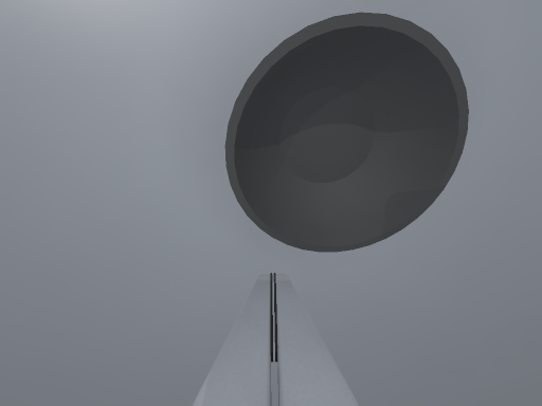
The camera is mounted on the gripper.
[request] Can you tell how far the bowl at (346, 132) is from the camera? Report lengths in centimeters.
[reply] Its depth is about 11.0 cm.
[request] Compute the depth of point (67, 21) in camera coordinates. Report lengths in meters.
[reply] That's 0.090 m.
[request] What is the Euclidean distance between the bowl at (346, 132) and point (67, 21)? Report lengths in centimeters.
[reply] Somewhere around 11.2 cm.
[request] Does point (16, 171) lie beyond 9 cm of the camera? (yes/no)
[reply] Yes.
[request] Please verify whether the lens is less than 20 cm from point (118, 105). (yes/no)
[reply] Yes.
